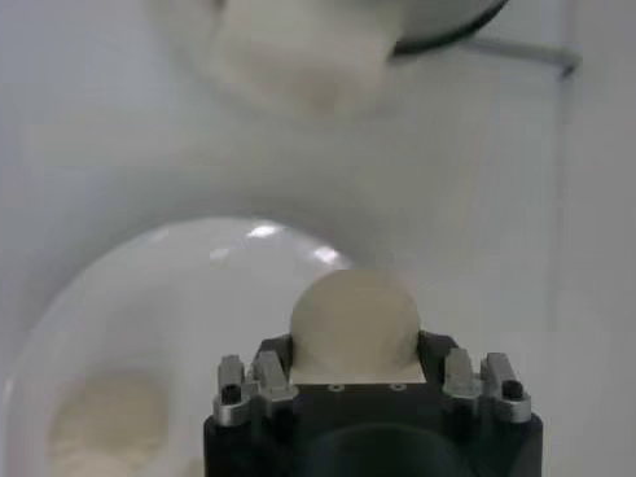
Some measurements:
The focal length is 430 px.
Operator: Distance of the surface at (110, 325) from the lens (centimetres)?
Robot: approx. 34.0 cm
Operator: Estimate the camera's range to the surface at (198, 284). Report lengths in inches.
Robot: approx. 14.2 in
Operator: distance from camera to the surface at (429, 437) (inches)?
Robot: approx. 5.2 in
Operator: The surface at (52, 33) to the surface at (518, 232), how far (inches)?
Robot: approx. 18.4 in
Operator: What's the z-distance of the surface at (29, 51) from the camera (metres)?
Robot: approx. 0.342 m
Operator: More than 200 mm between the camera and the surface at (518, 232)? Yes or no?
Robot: yes
